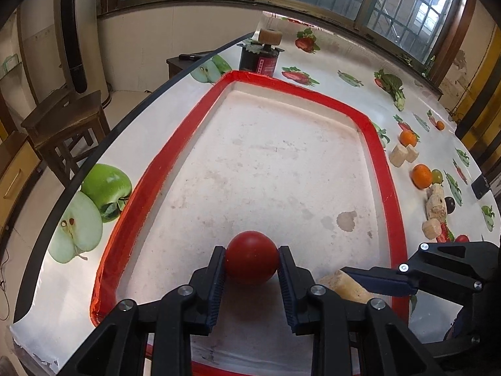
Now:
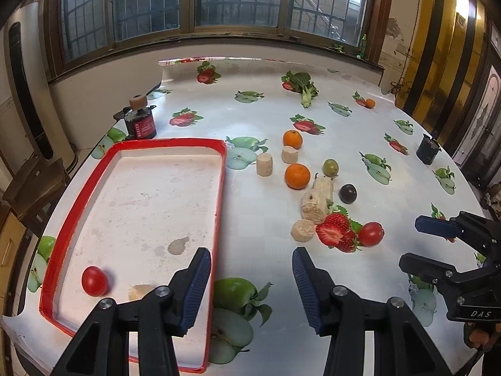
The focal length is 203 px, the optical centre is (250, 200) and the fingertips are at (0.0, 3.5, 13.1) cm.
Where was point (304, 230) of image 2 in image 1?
[436, 228]
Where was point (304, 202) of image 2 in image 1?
[435, 203]
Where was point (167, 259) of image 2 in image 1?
[338, 235]
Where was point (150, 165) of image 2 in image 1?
[282, 111]
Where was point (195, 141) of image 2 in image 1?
[336, 104]
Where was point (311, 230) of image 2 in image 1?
[439, 230]
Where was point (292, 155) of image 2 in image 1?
[414, 155]
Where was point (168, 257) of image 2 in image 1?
[338, 232]
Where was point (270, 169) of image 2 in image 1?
[402, 162]
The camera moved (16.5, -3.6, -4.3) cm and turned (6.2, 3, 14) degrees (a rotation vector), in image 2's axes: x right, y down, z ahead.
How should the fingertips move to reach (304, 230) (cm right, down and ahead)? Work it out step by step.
Match in image 1: (436, 228)
Lens distortion: too large to triangulate
Depth ≈ 22.3 cm
Right of the camera = (x − centre x) × depth / focal length = (304 − 250) × 22.3 / 203 = 5.9 cm
Down from the camera = (y − centre y) × depth / focal length = (230 − 200) × 22.3 / 203 = 3.3 cm
From the fingertips = (right, down, depth) − fingertips = (5.9, 3.3, 22.3) − (0.0, 3.5, 13.1) = (5.9, -0.2, 9.2) cm
Between the fingers? no
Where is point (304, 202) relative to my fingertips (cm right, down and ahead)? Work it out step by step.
Match in image 1: (435, 203)
Lens distortion: too large to triangulate
Depth ≈ 23.9 cm
Right of the camera ≈ 6.5 cm
Down from the camera ≈ 0.3 cm
From the fingertips = (right, down, depth) − fingertips = (6.5, 0.3, 23.9) − (0.0, 3.5, 13.1) = (6.5, -3.2, 10.8) cm
Between the fingers? no
